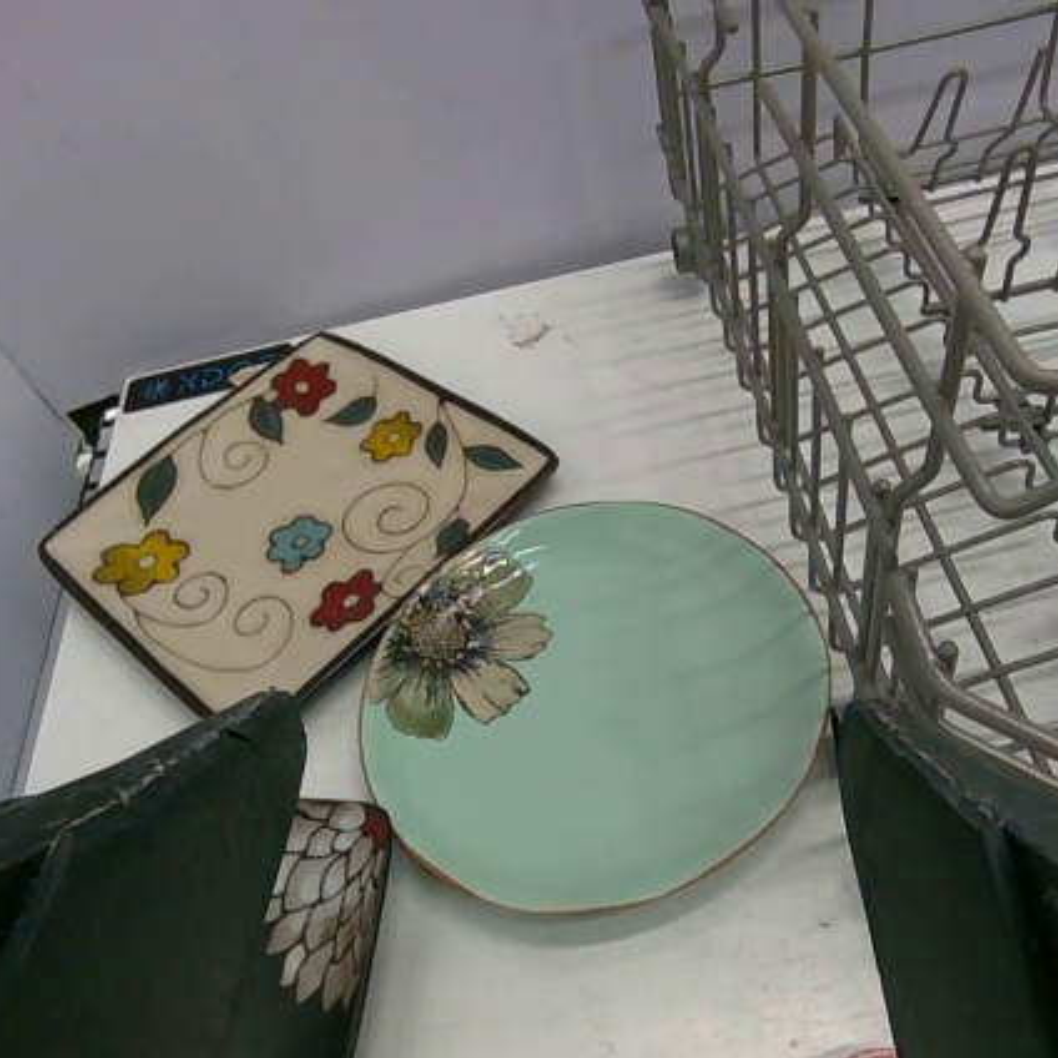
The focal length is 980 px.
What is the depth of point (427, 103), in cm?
53.4
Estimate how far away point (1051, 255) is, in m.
0.54
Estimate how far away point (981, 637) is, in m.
0.40
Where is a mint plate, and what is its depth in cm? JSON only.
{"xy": [595, 699], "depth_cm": 42.4}
